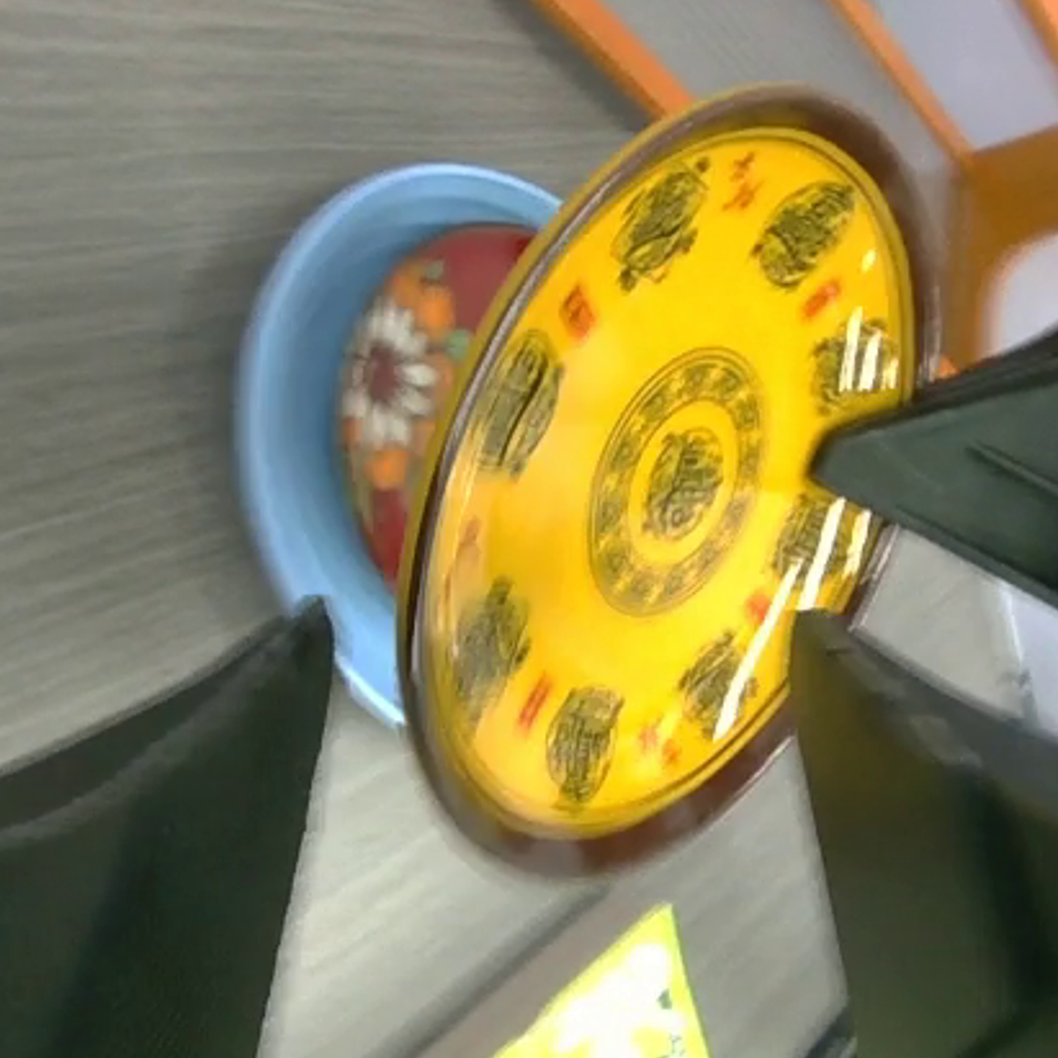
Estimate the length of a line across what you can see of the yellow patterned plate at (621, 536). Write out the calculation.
Physical span ≈ 14.1 cm
Edges: (511, 861), (816, 99)
Span in pixels = √((816 - 511)² + (861 - 99)²) = 821 px
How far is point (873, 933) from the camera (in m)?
0.10
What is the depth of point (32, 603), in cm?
25.3
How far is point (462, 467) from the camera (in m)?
0.14
